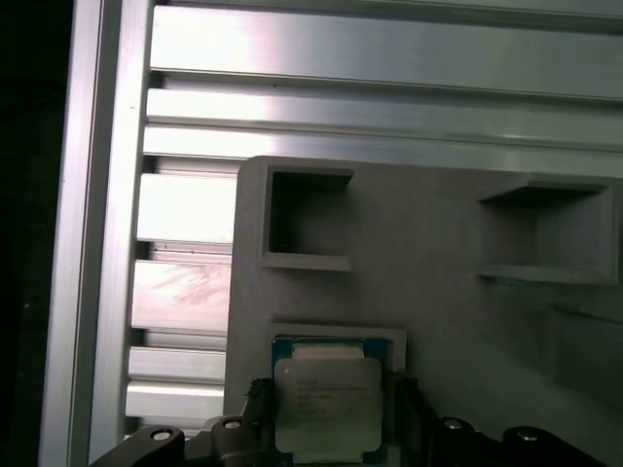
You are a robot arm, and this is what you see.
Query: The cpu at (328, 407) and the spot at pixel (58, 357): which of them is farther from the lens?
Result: the spot at pixel (58, 357)
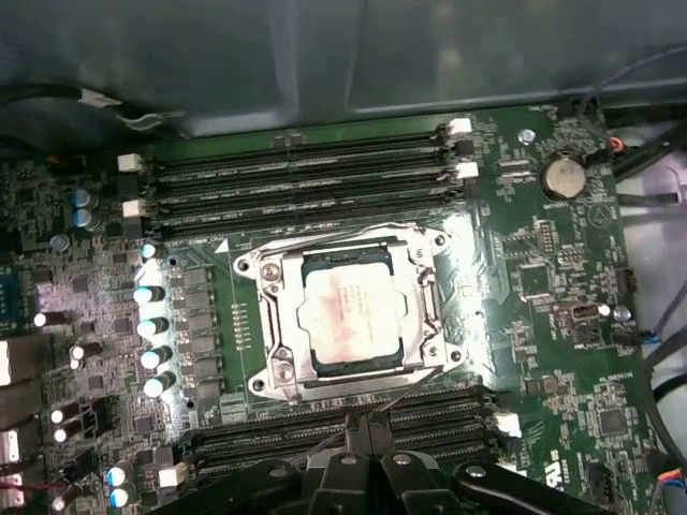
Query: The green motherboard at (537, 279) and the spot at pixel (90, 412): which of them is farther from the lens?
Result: the green motherboard at (537, 279)
